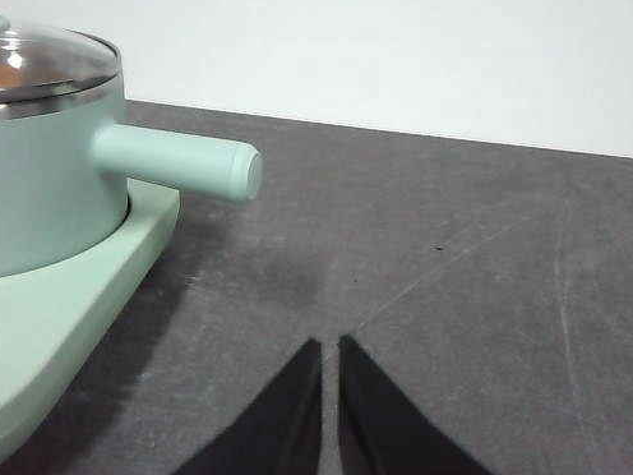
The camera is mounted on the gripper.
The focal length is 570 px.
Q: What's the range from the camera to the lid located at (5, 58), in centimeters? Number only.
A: 27.9
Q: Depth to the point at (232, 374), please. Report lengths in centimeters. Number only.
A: 32.5
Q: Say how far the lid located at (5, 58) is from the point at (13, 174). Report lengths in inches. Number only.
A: 2.3
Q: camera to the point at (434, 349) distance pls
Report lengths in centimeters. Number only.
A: 35.8
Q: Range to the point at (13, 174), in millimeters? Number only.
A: 271
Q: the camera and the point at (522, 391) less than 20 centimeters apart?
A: No
